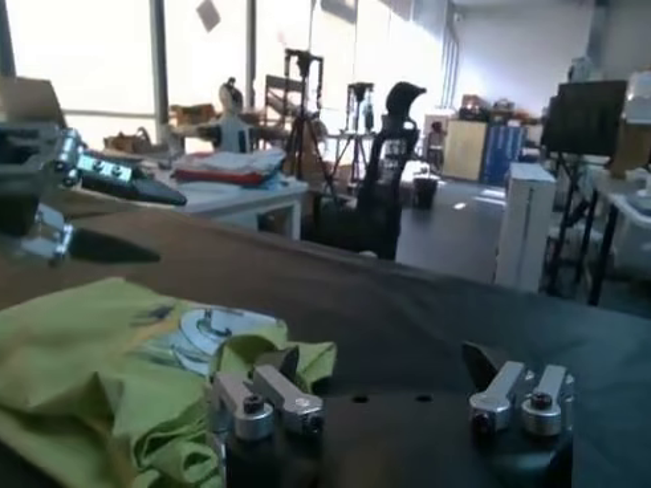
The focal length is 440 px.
| the spot at column 36, row 90 camera distance | 1.5 meters |
| Distance (the spot at column 411, row 86, the spot at column 123, row 102) | 3.2 meters |
| distance from camera to the spot at column 195, row 187 | 1.2 meters |
| the spot at column 588, row 104 observed depth | 1.9 meters |
| the spot at column 556, row 60 to the spot at column 195, row 187 straight line | 7.4 meters |
